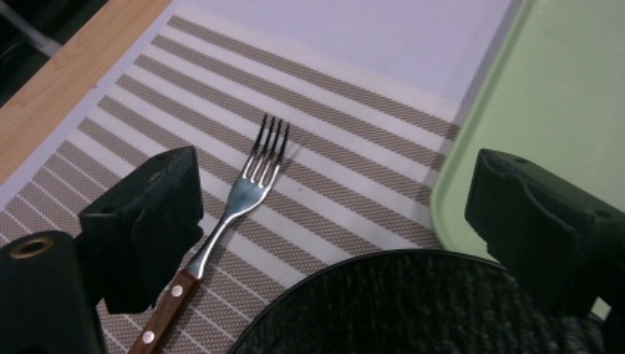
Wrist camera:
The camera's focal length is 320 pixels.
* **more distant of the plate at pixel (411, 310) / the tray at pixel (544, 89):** The tray.
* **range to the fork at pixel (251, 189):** 20.5 cm.
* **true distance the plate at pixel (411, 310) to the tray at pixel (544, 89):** 15.9 cm.
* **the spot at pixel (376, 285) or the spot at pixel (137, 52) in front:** The spot at pixel (376, 285).
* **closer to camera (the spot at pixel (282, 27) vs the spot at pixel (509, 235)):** The spot at pixel (509, 235).
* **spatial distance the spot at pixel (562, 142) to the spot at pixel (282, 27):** 20.9 cm.
